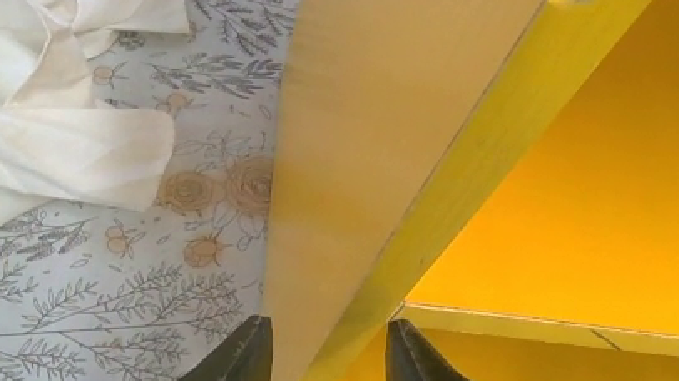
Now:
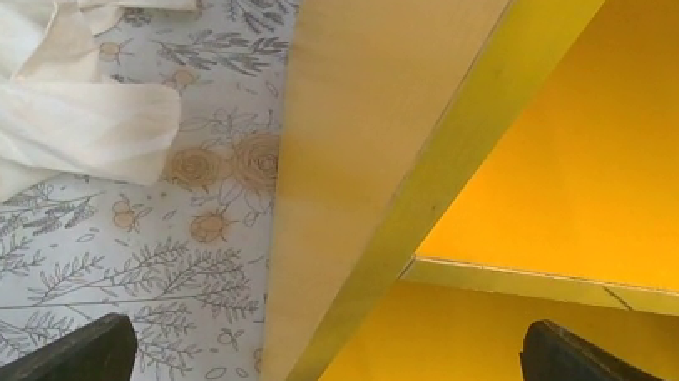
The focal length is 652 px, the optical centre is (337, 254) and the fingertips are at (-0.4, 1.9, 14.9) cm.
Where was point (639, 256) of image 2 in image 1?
[628, 298]
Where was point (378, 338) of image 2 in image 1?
[372, 366]
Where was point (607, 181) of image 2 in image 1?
[598, 222]
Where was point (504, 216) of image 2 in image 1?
[494, 260]
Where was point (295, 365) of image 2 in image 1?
out of view
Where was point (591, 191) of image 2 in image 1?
[581, 233]
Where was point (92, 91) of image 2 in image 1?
[86, 116]
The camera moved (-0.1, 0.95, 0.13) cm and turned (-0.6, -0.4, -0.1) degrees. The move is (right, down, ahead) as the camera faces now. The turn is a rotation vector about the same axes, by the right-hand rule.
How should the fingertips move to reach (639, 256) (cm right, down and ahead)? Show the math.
In image 1: (628, 298)
Lens distortion: small
With the camera's turn undone = (628, 298) rotated by (0.6, 0.4, 0.1) degrees = (633, 292)
Shift in y = 292 - 256 = 36 px
Pixels from centre = 292 - 254 = 38 px
Depth = (focal length × move down - pixels from centre × move ahead) / shift = (652 × 0.95 - 38 × 0.13) / 36 = (619.4 - 4.94) / 36 = 614.46 / 36 = 17.1 cm
Right of the camera = (x - centre x) × depth / focal length = (639 - 337) × 17.1 / 652 = 7.9 cm
Down from the camera = (y - centre y) × depth / focal length = (256 - 254) × 17.1 / 652 = 0.1 cm
Offset = (right, down, depth) - fingertips = (7.9, 0.1, 17.1) - (-0.4, 1.9, 14.9) = (8.3, -1.8, 2.2) cm
Between the fingers? no
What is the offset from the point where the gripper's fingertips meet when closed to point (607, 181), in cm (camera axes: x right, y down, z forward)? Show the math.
In image 1: (598, 222)
Lens distortion: small
With the camera's turn undone = (598, 222) rotated by (0.6, 0.4, 0.1) degrees = (604, 216)
Shift in y = 216 - 181 = 35 px
Pixels from centre = 216 - 254 = -38 px
Depth = (focal length × move down - pixels from centre × move ahead) / shift = (652 × 0.95 - (-38) × 0.13) / 35 = (619.4 - (-4.94)) / 35 = 624.34 / 35 = 17.8 cm
Right of the camera = (x - centre x) × depth / focal length = (607 - 337) × 17.8 / 652 = 7.4 cm
Down from the camera = (y - centre y) × depth / focal length = (181 - 254) × 17.8 / 652 = -2.0 cm
Offset = (right, down, depth) - fingertips = (7.4, -2.0, 17.8) - (-0.4, 1.9, 14.9) = (7.8, -3.9, 2.9) cm
Between the fingers? no
